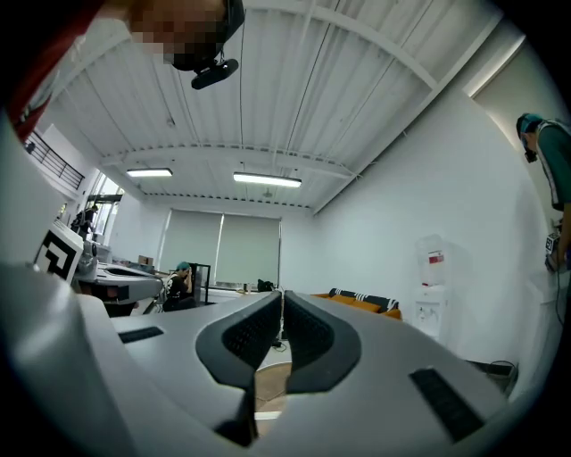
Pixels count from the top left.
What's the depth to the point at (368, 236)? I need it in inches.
77.1 in or so.

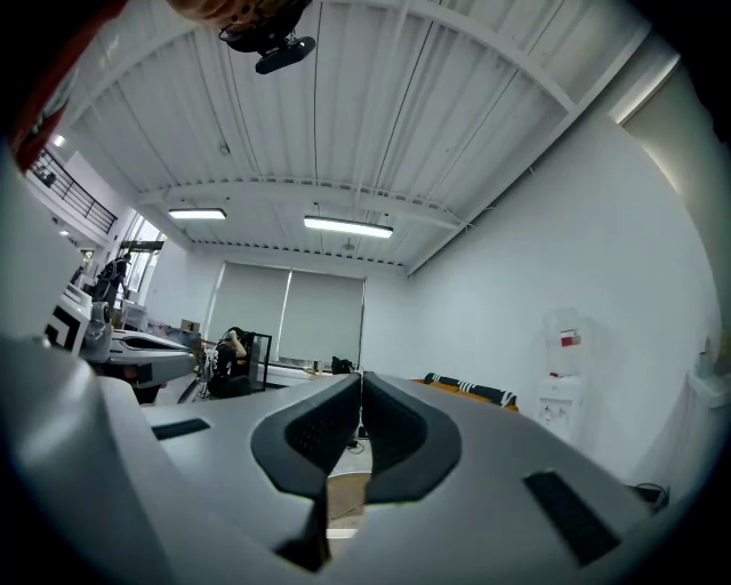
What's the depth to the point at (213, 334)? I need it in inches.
124.7 in or so.

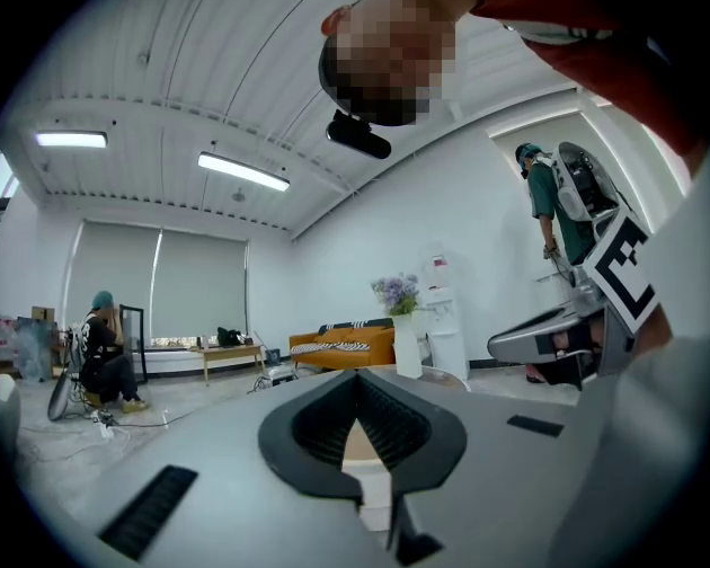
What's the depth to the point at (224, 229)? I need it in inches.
110.4 in or so.

